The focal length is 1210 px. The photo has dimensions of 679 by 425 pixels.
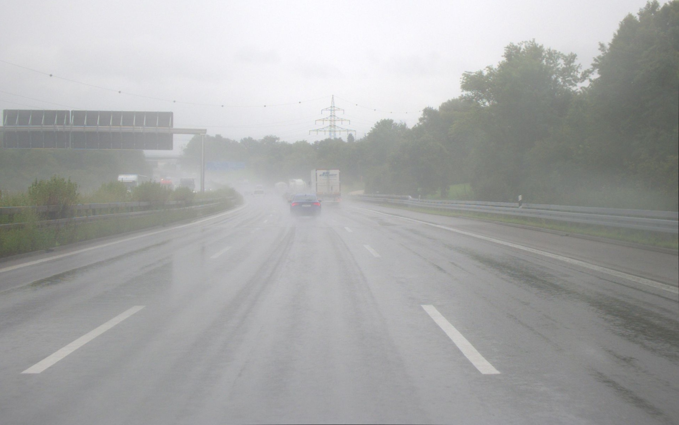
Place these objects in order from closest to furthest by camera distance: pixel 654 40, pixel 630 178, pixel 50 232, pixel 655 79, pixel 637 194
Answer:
pixel 50 232 → pixel 637 194 → pixel 630 178 → pixel 655 79 → pixel 654 40

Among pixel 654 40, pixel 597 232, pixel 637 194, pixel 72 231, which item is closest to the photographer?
pixel 72 231

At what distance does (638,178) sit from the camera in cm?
6513

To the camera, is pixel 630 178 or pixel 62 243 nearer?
pixel 62 243

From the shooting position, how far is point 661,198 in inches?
2164

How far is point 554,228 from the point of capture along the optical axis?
44042 millimetres

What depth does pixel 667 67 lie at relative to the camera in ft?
235

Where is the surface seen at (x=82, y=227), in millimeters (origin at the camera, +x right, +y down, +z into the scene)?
(-7617, 568, 36276)

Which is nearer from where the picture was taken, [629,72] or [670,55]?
[670,55]

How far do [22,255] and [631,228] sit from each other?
17790 mm

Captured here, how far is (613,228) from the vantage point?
38.7 metres

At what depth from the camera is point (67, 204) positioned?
1445 inches

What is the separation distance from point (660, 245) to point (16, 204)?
1797 centimetres

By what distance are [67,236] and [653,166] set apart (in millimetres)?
39350

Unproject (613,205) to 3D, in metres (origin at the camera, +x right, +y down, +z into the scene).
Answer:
(13.54, -0.11, 59.34)

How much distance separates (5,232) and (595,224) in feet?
69.8

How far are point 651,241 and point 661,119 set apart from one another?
45.8m

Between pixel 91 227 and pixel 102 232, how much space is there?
235 centimetres

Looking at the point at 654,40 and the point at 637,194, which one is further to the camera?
the point at 654,40

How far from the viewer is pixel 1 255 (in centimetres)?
2665

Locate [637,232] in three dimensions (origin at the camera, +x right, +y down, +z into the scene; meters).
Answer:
(8.71, 0.70, 35.12)

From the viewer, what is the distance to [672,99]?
7216 cm

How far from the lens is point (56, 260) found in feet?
89.0
